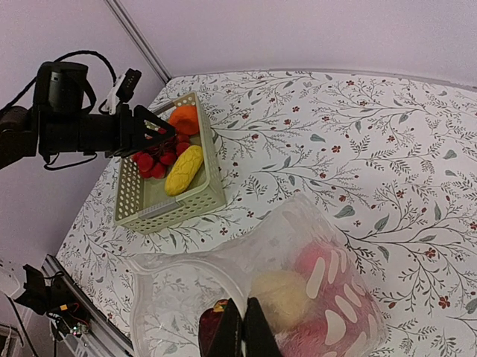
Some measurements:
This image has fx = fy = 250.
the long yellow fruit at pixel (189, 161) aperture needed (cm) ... 4
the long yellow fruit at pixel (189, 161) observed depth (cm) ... 49
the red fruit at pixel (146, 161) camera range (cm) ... 52
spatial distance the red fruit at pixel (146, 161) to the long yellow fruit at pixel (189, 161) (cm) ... 11
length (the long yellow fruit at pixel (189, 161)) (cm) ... 12
